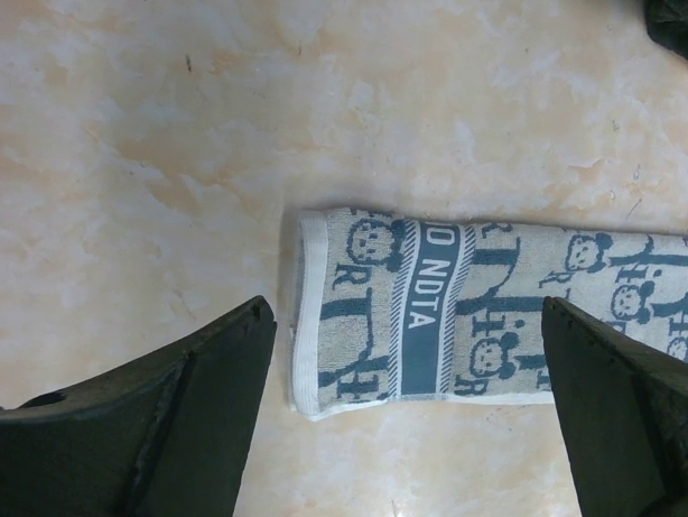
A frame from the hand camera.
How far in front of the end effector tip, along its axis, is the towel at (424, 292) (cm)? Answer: Around 8.6 centimeters forward.
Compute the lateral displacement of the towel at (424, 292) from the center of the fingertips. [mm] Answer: For the towel at (424, 292): 10 millimeters to the right.
